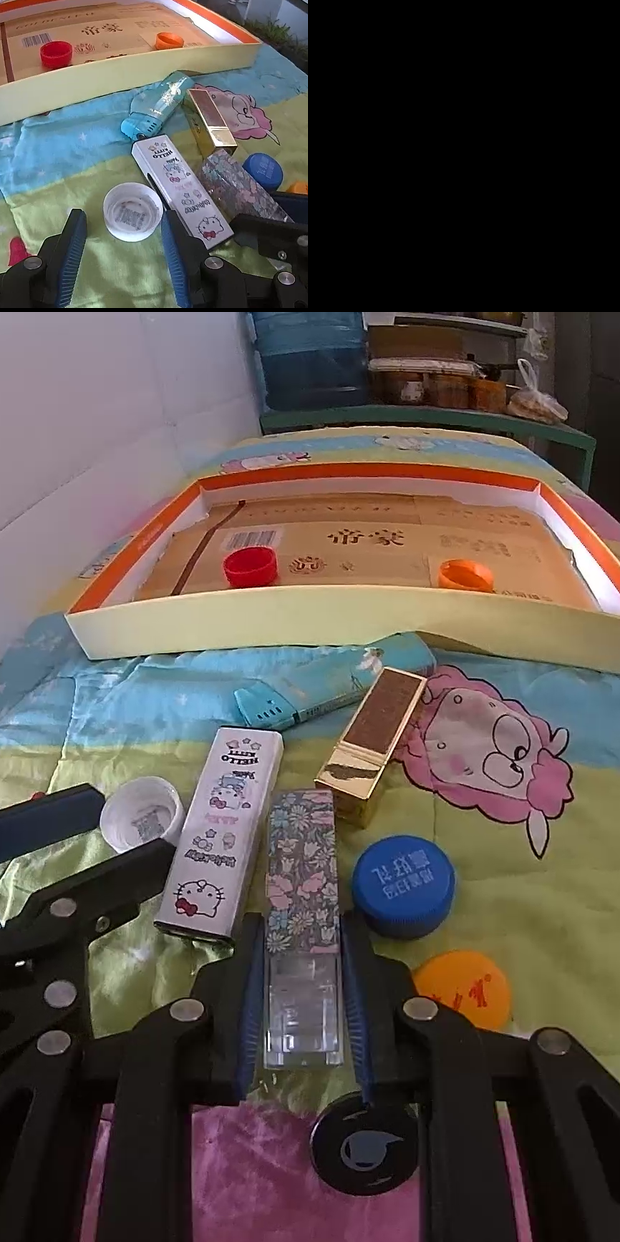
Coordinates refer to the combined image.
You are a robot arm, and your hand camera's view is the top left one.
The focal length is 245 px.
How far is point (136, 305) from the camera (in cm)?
10.1
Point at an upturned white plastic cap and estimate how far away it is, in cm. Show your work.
Pixel: (132, 216)
Opposite edges: (132, 182), (132, 242)
Size in pixels = 242 - 182 = 60 px
Real size ≈ 3.2 cm
Depth = focal length · real size / size in pixels = 245 · 3.2 / 60 = 13.1 cm
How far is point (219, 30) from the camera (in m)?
0.281
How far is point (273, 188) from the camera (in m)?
0.135
